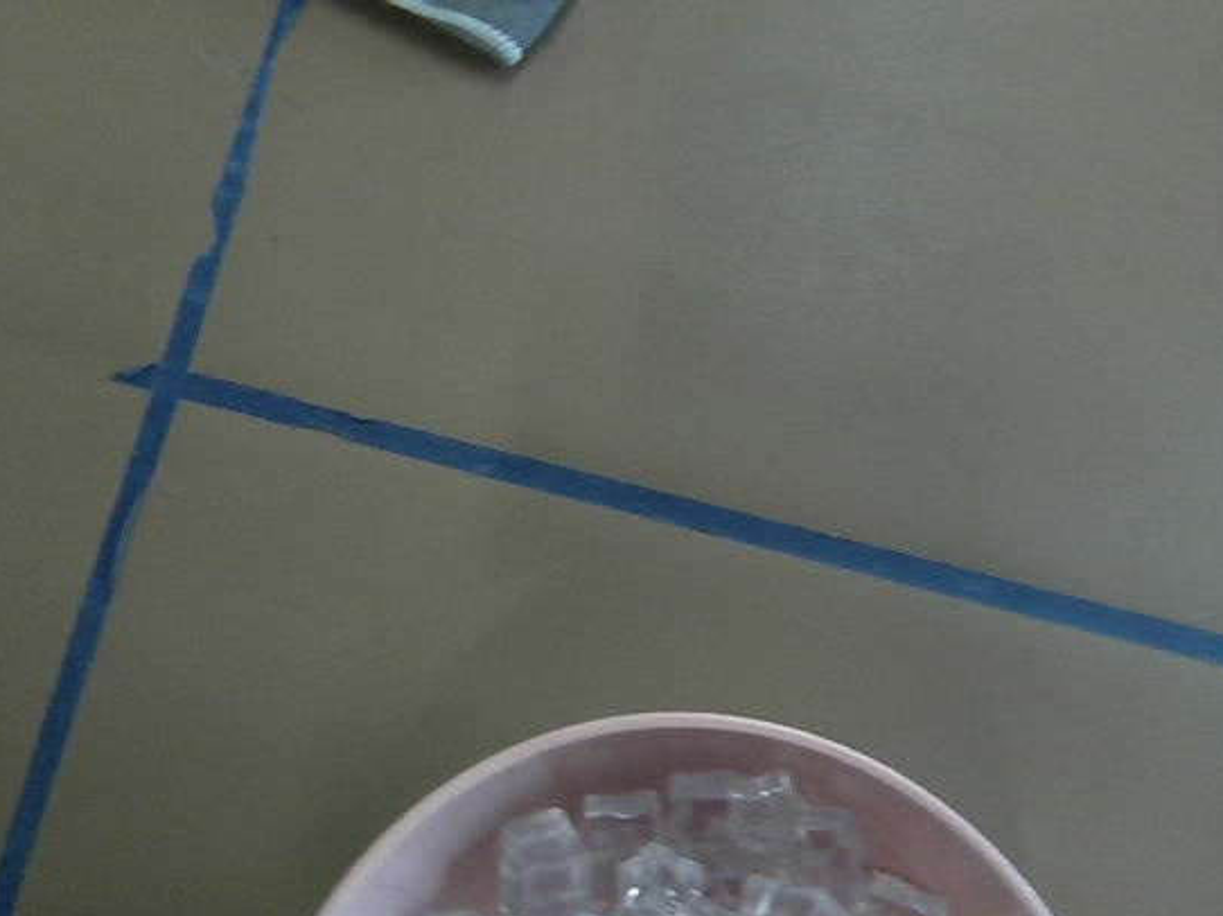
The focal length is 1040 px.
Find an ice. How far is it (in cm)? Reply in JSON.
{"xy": [542, 851], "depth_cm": 28.7}
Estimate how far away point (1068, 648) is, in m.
0.332
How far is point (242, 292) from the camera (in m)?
0.351
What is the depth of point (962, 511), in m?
0.338
